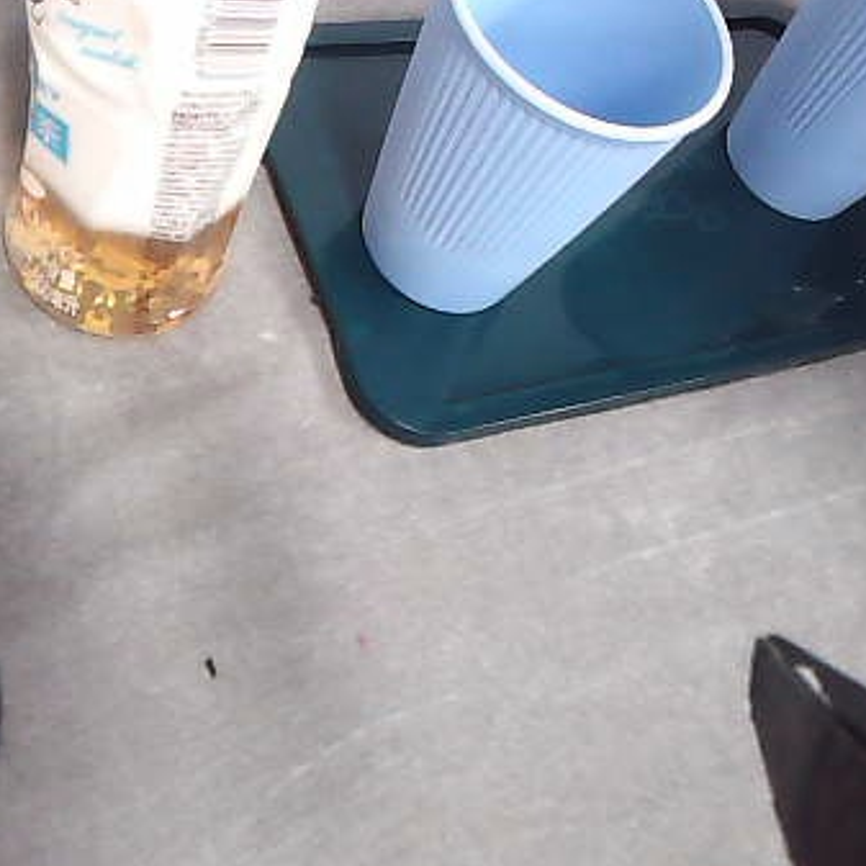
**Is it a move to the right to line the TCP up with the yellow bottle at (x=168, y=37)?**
No

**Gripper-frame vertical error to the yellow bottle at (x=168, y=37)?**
0.056 m up

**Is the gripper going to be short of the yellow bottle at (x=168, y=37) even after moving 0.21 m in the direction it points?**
No

